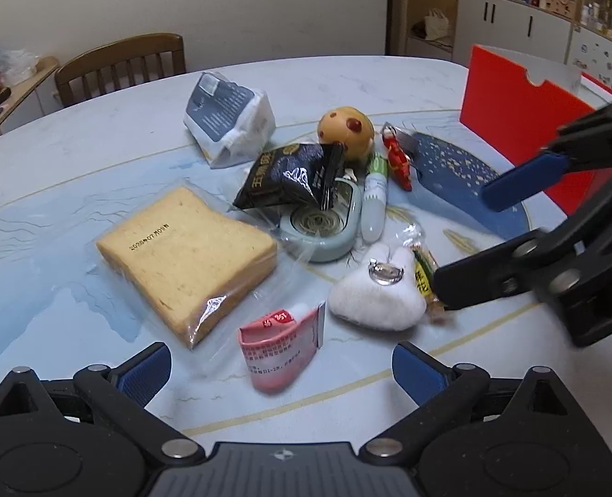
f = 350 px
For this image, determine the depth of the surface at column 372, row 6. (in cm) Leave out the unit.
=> 116.4
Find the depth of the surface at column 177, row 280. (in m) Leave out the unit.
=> 0.185
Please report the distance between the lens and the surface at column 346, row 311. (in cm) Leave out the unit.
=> 18.4
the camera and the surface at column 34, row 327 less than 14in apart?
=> Yes
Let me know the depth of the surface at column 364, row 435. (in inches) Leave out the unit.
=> 5.8
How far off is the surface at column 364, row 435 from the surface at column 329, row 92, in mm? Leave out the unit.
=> 434
